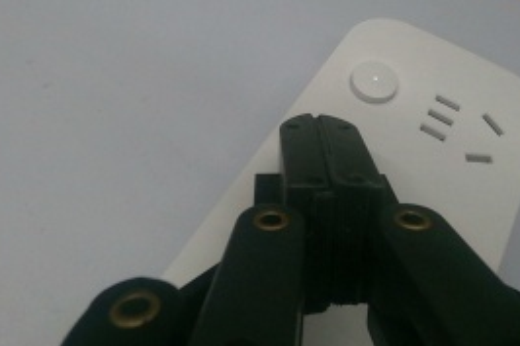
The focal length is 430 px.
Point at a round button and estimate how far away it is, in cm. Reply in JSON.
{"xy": [372, 75], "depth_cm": 13.1}
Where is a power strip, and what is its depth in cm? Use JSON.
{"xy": [444, 112], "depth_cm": 12.8}
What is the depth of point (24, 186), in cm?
13.7
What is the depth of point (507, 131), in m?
0.125
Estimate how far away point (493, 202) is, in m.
0.114
